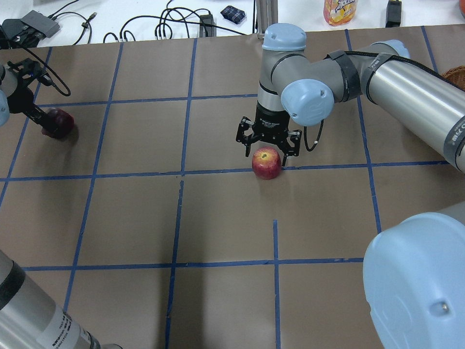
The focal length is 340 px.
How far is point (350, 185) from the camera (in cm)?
85.9
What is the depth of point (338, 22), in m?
1.16
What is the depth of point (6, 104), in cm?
64.3
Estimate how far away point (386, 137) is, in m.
0.90
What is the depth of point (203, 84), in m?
1.01
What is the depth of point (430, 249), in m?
0.23
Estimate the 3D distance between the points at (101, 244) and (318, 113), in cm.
62.5
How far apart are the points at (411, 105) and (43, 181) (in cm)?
92.1
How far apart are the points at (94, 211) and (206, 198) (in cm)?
28.8
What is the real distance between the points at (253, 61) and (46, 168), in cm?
65.9
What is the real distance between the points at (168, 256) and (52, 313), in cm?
38.0
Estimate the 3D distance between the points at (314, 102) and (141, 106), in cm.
64.7
